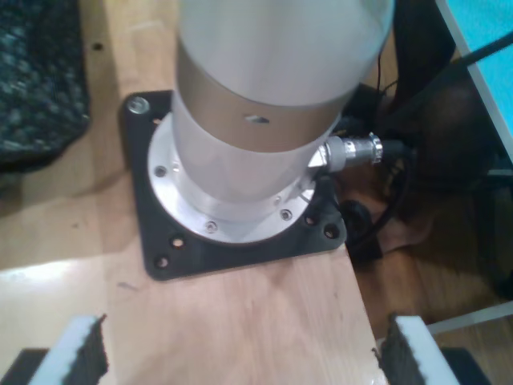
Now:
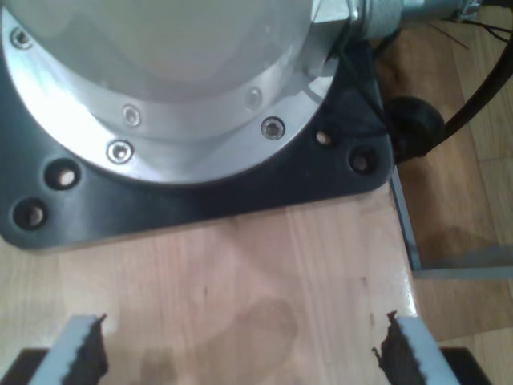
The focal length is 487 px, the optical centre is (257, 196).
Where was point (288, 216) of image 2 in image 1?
[294, 262]
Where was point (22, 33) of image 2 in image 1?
moved
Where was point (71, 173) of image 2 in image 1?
[181, 239]
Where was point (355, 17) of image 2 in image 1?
[325, 164]
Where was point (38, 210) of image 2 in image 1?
[163, 259]
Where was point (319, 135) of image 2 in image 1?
[307, 219]
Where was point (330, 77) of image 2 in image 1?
[312, 190]
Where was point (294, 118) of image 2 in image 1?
[296, 209]
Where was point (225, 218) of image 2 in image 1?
[260, 263]
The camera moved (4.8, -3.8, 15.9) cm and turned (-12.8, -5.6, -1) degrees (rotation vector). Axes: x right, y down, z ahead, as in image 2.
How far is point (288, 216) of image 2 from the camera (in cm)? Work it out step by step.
Same point in image 1: (294, 262)
Lens distortion: small
Corrected for the turn = (294, 262) rotated by (12.8, 5.6, 1) degrees = (342, 154)
Disparity in y = 154 − 216 = -62 px
Pixels from centre = 154 − 196 = -42 px
Depth = (focal length × move down − pixels from centre × move ahead) / disparity = (487 × (-3.8) − (-42) × 15.9) / (-62) = (-1850.6 − (-667.8)) / (-62) = -1182.8 / (-62) = 19.1 cm
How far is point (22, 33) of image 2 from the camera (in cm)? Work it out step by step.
Same point in image 1: it moved, so can't triangulate
Depth by eye ≈ 9.0 cm
